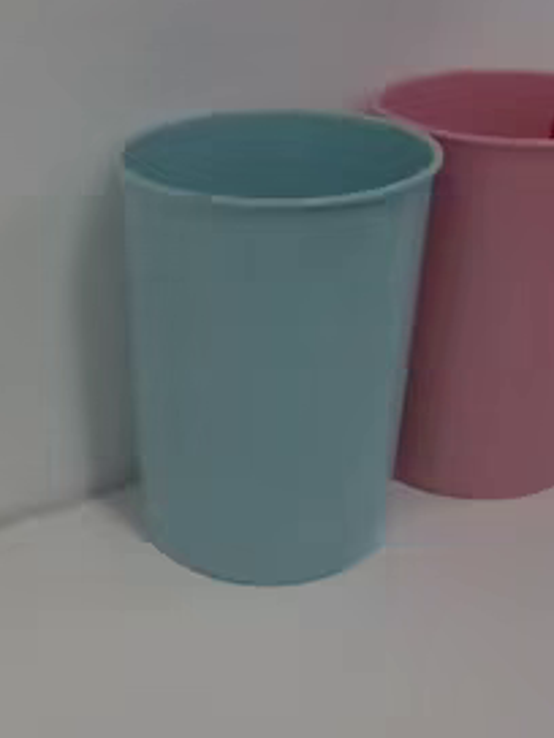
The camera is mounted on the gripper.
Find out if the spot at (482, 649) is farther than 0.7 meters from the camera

No.

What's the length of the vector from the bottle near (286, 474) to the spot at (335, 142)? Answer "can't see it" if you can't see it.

can't see it

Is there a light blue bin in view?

Yes.

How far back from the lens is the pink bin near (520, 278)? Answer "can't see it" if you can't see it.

About 0.615 meters.

